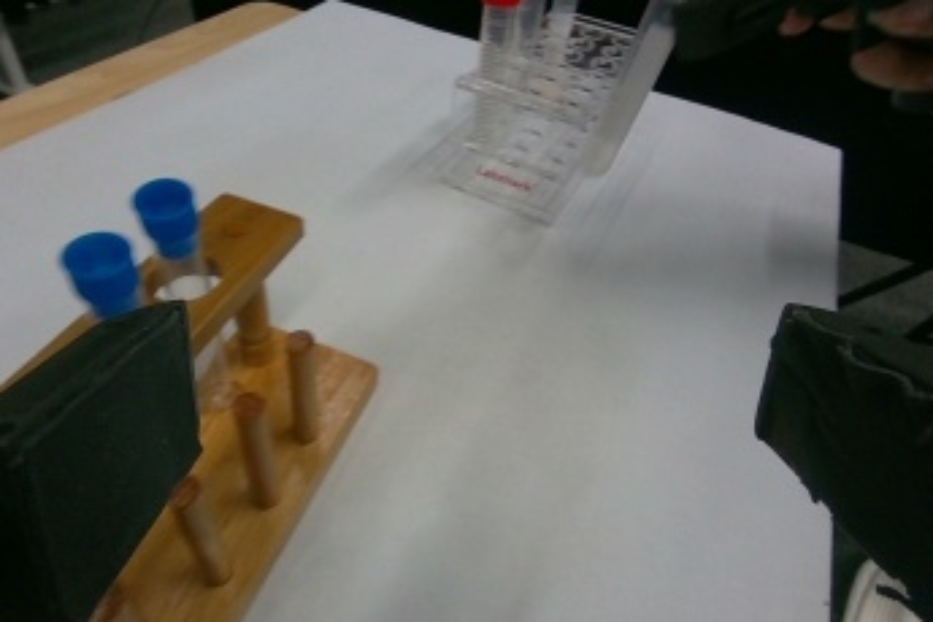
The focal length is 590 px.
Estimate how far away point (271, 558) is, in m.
0.205
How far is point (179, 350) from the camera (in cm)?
8.1
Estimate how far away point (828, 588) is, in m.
0.221
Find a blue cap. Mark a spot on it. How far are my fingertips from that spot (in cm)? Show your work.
Where the fingertips would meet: pixel (475, 337), depth ≈ 11.2 cm
Blue cap: pixel (166, 198), depth ≈ 16.1 cm
Ahead = object depth - fingertip depth = 16.1 - 11.2 = 4.9 cm
Right of the fingertips ≈ -8.0 cm
Down from the fingertips ≈ -3.5 cm
Straight-line distance = √(ahead² + right² + down²) = √(4.9² + (-8.0)² + (-3.5)²) = 10.0 cm
